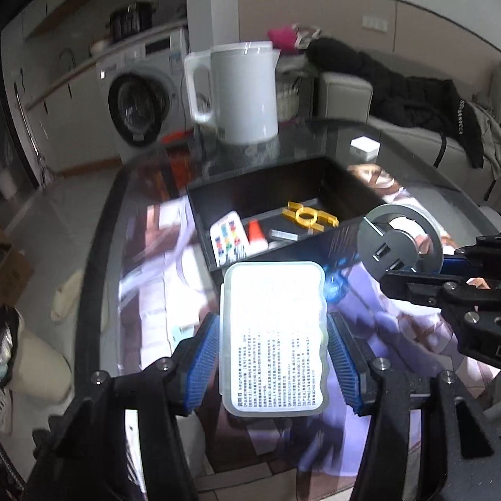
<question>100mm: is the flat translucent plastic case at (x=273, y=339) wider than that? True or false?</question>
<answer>false</answer>
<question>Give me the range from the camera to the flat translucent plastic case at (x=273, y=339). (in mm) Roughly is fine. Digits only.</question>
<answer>106</answer>
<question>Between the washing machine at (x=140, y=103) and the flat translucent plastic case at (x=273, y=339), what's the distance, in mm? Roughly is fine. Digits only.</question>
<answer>1421</answer>
